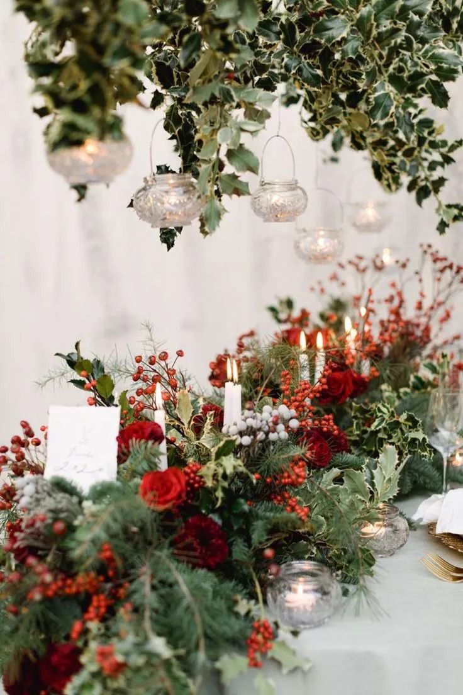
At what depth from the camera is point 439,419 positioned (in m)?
1.36

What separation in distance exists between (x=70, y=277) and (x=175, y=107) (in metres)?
1.48

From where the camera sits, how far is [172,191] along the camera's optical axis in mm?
1168

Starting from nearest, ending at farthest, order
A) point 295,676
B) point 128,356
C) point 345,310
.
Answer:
point 295,676, point 345,310, point 128,356

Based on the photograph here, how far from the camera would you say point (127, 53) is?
0.73 metres

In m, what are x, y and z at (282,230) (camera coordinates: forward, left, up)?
(2.91, -0.22, 0.49)

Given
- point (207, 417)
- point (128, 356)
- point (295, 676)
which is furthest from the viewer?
point (128, 356)

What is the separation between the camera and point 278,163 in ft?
9.39

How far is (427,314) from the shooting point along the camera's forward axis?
6.65 ft

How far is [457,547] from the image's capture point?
119 centimetres

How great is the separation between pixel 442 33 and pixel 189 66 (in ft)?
1.51

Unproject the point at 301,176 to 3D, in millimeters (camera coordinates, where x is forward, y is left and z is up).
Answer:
(2893, -291, 716)

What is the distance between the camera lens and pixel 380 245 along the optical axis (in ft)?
9.52

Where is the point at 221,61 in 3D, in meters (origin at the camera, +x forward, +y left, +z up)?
(1.01, 0.01, 0.42)

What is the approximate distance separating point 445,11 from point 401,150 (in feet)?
1.04

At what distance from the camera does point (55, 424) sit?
1.05 m

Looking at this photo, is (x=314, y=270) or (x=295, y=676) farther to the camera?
(x=314, y=270)

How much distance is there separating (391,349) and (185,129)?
3.02 ft

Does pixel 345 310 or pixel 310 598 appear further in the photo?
pixel 345 310

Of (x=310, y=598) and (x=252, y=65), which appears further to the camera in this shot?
(x=252, y=65)

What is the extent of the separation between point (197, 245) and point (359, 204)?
27.7 inches

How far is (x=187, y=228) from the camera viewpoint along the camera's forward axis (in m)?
2.85

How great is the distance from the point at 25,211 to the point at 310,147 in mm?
1175
